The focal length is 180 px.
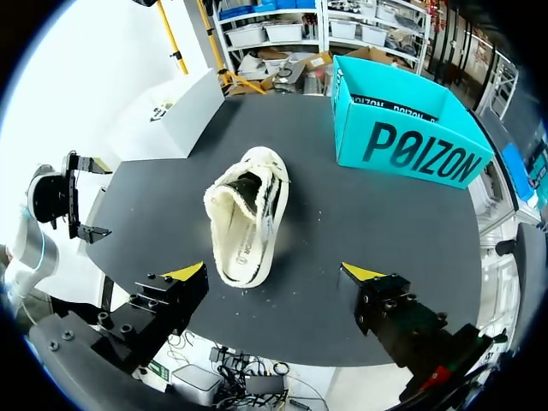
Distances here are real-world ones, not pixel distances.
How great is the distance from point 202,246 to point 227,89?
239.0cm

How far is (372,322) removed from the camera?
6.2cm

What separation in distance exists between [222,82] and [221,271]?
2.431 metres

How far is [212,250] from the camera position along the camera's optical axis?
0.309 meters

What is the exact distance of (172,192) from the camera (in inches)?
15.35

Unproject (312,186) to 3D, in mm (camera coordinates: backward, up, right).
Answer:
(-344, 33, 73)

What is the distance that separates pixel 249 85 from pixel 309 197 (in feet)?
6.615

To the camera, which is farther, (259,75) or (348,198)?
(259,75)

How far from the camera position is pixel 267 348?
8.64 inches

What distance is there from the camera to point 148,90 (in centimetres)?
52.0

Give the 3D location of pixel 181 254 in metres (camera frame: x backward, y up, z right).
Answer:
(-0.312, -0.101, -0.184)

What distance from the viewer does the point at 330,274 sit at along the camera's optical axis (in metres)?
0.264

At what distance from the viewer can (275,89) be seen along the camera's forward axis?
5.227ft

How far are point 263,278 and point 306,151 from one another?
27.7 cm

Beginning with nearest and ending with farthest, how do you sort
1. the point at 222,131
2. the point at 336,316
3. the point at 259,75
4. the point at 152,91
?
the point at 336,316 < the point at 222,131 < the point at 152,91 < the point at 259,75

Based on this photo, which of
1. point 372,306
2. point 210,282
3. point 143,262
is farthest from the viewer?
point 143,262

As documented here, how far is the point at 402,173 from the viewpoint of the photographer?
0.318 metres

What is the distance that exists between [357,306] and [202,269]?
0.093 m

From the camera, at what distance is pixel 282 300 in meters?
0.256

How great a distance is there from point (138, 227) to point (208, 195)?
287 millimetres

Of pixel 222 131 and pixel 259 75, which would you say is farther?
pixel 259 75

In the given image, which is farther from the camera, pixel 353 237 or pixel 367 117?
pixel 353 237

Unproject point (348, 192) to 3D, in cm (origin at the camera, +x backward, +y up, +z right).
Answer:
(-32.7, 2.1, 14.4)
